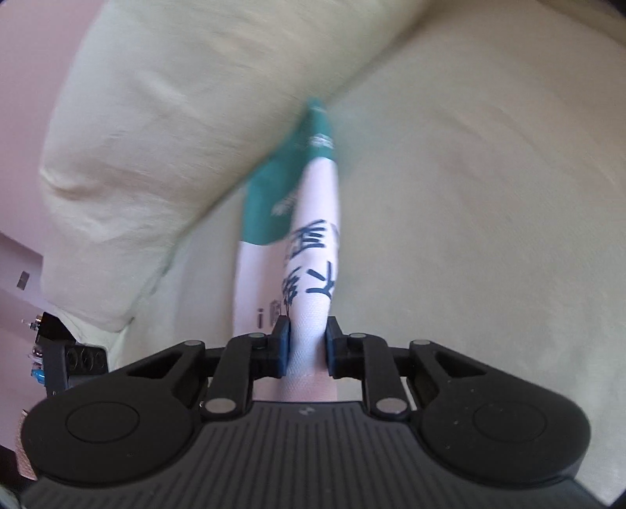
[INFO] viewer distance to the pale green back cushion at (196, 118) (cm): 41
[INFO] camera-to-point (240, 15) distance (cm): 29
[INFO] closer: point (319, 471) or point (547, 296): point (319, 471)
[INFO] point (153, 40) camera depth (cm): 29
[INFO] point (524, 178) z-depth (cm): 16
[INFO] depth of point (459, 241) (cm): 18
